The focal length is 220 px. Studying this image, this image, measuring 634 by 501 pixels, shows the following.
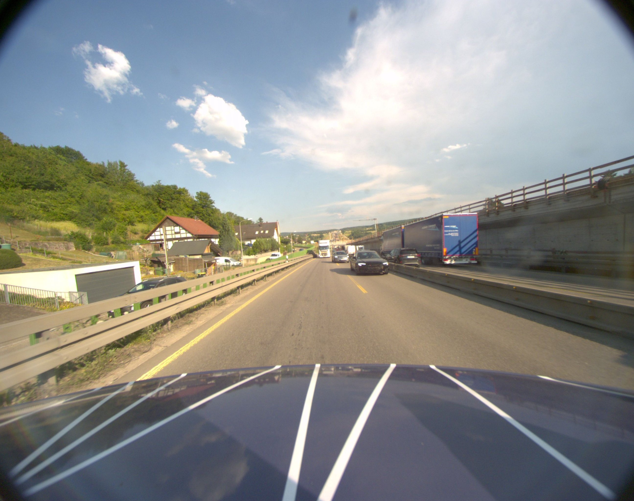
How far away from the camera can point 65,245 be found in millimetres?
28193

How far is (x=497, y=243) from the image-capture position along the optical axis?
21066 millimetres

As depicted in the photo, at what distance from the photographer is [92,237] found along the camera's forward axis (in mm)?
33011

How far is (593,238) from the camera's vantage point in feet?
44.5

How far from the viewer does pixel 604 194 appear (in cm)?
1207

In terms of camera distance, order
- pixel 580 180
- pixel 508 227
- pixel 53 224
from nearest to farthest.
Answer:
pixel 580 180, pixel 508 227, pixel 53 224

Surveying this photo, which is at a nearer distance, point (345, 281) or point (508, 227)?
point (345, 281)

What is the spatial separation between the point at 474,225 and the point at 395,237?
11.3m

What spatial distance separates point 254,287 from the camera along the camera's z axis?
10.5m

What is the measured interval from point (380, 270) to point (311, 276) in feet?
14.4

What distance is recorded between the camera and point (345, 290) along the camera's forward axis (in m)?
9.08

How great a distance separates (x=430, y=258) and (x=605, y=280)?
931cm

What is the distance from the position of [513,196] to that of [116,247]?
1929 inches

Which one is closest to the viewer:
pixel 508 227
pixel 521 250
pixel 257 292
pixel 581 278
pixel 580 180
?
pixel 257 292

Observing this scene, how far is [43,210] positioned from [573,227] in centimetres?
6439

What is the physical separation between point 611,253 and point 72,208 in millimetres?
66985

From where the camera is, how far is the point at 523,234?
60.0 ft

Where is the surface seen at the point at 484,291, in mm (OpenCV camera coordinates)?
(4868, 1119, 6534)

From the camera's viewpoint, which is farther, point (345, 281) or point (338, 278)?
point (338, 278)

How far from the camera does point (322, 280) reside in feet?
39.1

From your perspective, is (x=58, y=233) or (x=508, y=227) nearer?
(x=508, y=227)

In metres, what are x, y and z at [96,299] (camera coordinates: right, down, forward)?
(-15.10, 3.19, 15.14)

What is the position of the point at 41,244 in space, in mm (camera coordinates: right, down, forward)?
(-32208, -998, 25943)
